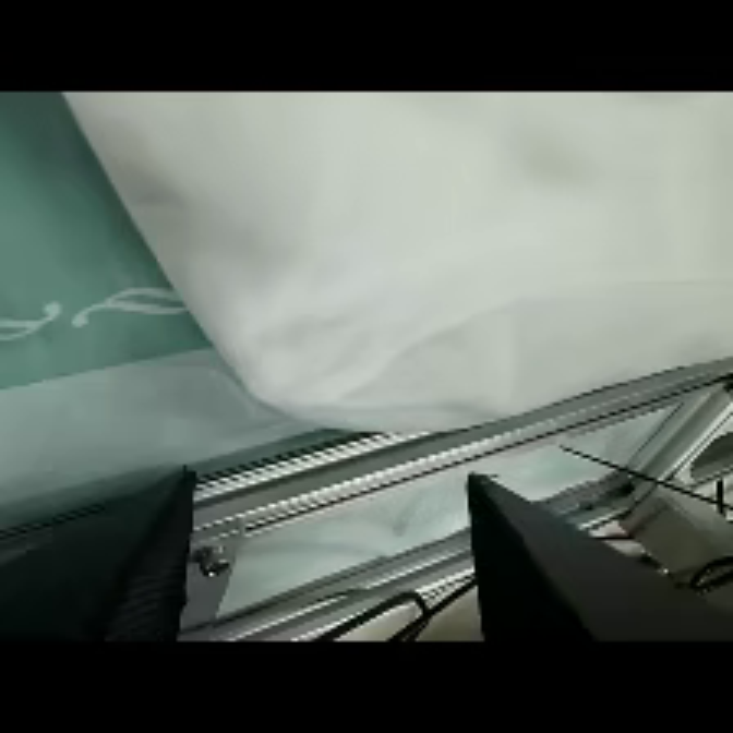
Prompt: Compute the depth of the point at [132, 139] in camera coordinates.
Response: The point at [132, 139] is at a depth of 14 centimeters.

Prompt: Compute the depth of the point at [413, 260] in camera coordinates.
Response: The point at [413, 260] is at a depth of 21 centimeters.

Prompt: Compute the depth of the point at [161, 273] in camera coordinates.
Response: The point at [161, 273] is at a depth of 17 centimeters.

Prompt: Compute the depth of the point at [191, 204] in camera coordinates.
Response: The point at [191, 204] is at a depth of 16 centimeters.

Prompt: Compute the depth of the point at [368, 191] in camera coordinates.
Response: The point at [368, 191] is at a depth of 18 centimeters.

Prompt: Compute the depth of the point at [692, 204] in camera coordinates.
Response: The point at [692, 204] is at a depth of 26 centimeters.

